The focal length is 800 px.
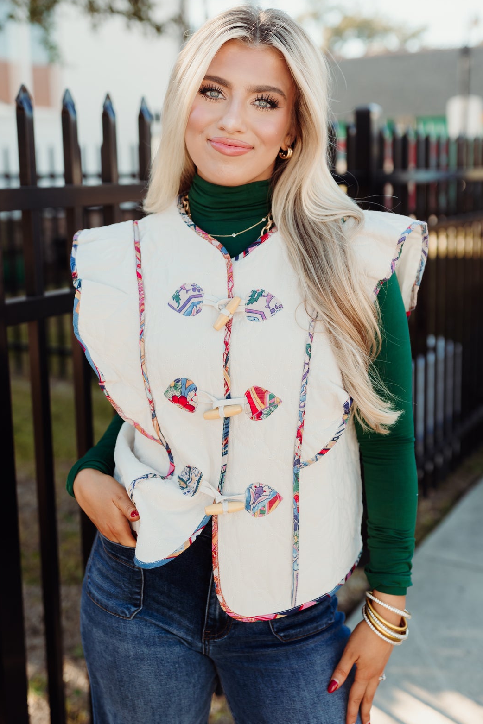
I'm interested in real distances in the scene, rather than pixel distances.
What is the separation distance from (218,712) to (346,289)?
2.02 meters

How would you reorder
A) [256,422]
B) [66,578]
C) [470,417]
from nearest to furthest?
[256,422], [66,578], [470,417]

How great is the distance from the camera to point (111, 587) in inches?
63.3

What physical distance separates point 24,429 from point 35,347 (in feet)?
13.0

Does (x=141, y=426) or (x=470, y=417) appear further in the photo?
(x=470, y=417)

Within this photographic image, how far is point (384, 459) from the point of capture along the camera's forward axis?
1.58m

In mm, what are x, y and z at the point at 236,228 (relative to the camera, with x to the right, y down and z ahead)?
(-10, -269, 1594)

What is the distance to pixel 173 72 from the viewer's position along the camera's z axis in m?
1.62

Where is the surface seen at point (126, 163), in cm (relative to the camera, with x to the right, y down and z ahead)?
(-202, -349, 1389)

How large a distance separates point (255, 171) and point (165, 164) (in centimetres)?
23

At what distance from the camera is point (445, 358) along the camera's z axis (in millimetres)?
4774

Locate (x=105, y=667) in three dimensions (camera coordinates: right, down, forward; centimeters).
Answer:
(-27, 60, 159)

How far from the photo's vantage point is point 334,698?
1.55 metres

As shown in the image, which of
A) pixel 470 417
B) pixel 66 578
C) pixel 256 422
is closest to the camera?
pixel 256 422

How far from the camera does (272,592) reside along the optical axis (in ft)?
5.00

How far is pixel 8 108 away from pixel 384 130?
10611mm

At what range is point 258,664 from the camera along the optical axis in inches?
61.0

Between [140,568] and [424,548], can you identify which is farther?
[424,548]

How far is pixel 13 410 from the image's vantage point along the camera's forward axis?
21.2 feet

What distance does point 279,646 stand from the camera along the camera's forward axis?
5.12 ft

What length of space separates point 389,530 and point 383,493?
73 millimetres

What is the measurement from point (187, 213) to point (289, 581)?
2.50 feet

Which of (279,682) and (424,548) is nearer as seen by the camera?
(279,682)
